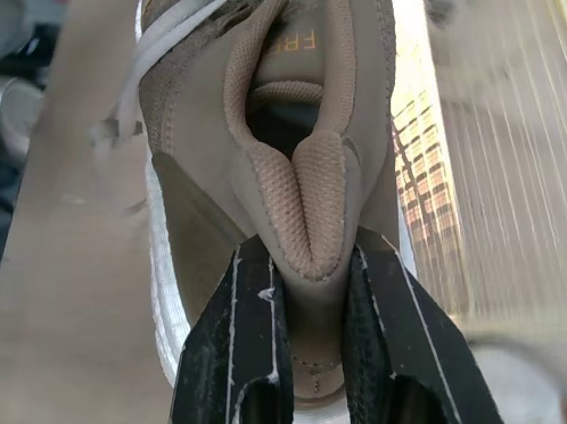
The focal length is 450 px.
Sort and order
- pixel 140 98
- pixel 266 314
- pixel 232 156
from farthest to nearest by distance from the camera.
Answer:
pixel 140 98 → pixel 232 156 → pixel 266 314

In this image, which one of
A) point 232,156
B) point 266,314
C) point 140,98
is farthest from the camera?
point 140,98

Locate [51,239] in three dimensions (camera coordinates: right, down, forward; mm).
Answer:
(-126, 15, 237)

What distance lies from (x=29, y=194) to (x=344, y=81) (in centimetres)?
21.0

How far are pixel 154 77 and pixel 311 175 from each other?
0.265 feet

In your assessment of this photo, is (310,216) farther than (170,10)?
No

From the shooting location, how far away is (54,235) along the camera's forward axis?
23.8 cm

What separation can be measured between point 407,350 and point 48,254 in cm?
22.3

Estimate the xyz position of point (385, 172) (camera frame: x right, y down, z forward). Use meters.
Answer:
(0.023, -0.009, 0.103)

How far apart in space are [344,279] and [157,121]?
0.265 ft

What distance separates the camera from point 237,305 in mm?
67

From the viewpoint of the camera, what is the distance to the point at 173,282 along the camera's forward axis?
126 mm

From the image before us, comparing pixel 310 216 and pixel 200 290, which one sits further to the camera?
pixel 200 290

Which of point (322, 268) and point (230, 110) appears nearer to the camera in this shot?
point (322, 268)

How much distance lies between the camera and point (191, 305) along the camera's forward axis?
11.6cm

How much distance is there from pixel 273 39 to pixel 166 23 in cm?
4.1

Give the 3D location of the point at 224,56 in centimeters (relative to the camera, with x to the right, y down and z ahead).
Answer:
(-1.6, -4.3, 12.0)

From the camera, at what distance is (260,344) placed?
0.06 m

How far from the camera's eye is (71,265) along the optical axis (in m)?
0.23

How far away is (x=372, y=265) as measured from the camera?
73 mm

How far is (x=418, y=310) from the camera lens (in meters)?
0.07

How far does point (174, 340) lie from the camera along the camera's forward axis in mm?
128
